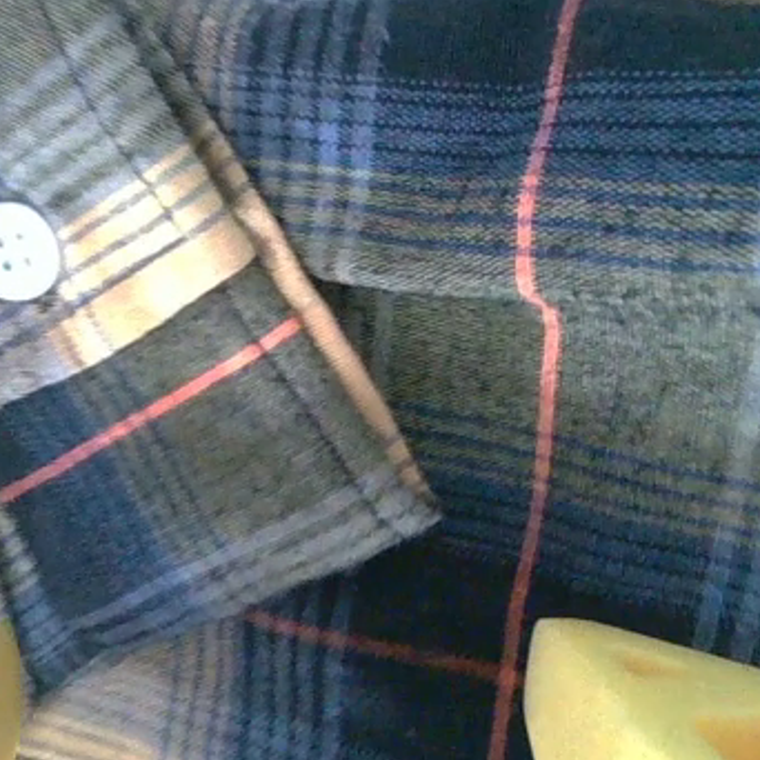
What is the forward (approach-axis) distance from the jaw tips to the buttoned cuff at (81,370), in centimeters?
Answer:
Estimated 3.0 centimeters.
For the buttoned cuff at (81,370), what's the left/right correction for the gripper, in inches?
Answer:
Roughly 1.0 inches to the left for the buttoned cuff at (81,370).
